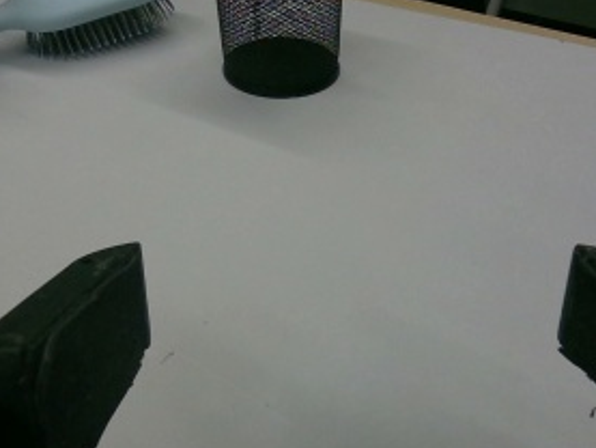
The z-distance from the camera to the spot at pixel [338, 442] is 15.1 cm.
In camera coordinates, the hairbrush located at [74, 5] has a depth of 33.0 cm.
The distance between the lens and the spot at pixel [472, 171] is 25.5 cm.
